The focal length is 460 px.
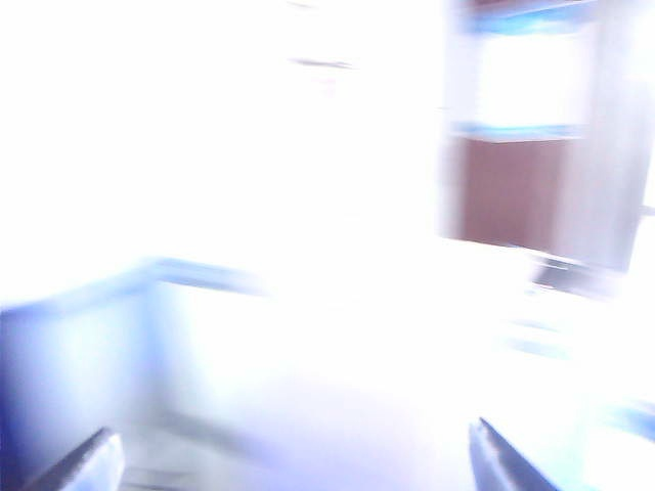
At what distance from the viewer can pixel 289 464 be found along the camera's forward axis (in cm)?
67.2

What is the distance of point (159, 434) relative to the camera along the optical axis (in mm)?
742

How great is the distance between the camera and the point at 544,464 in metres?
0.562

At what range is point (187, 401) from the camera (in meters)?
0.753

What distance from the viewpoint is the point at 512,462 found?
0.079 metres

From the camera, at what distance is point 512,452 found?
82mm

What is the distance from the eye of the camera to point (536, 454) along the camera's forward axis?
0.562m

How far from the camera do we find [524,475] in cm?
7.6

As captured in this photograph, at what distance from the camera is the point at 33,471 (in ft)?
1.630
